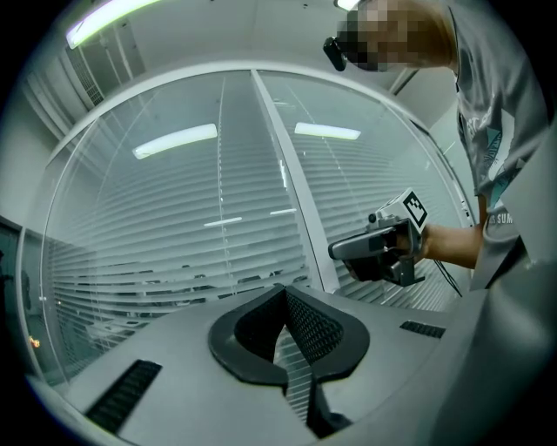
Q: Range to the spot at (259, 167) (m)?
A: About 0.326 m.
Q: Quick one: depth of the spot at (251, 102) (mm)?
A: Close to 429 mm.
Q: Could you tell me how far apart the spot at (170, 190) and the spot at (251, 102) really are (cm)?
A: Somewhere around 47.2 cm.
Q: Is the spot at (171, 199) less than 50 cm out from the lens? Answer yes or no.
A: yes
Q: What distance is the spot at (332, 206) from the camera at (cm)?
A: 34.1 cm from the camera.
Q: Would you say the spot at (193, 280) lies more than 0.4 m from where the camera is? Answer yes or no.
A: no
